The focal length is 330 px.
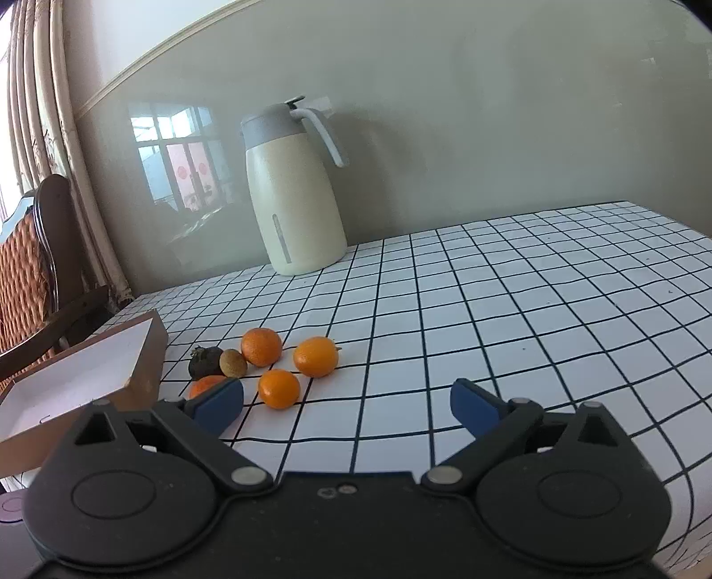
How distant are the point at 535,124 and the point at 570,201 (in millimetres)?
164

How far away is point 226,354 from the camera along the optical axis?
291mm

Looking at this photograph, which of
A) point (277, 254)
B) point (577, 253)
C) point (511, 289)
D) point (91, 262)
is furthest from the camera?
point (91, 262)

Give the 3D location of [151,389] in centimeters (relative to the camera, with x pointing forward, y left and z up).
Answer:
(28.6, 20.2, -8.8)

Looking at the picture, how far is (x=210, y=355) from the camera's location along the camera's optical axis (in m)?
0.302

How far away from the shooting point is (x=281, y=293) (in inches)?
18.70

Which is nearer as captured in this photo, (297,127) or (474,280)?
(474,280)

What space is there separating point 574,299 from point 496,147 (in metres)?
0.373

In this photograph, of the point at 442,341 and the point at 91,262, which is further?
the point at 91,262

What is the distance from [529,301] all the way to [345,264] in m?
0.295

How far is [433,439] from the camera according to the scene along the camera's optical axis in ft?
0.599

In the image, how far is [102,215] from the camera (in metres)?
0.677

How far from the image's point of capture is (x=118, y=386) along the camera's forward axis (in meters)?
0.328

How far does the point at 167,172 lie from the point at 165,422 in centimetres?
72.3

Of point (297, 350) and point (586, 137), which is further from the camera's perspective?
point (586, 137)

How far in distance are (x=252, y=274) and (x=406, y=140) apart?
375mm

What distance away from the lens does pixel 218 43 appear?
1.572ft

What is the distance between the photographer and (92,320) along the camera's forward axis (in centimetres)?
64.1

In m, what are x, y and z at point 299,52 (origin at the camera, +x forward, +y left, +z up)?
(0.480, 0.093, 0.464)

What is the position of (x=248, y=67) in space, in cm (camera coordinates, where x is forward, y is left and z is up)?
(50.1, 19.5, 45.5)

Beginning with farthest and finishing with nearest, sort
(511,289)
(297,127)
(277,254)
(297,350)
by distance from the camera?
(277,254)
(297,127)
(511,289)
(297,350)

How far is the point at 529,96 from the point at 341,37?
0.358m

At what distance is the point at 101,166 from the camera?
2.031ft
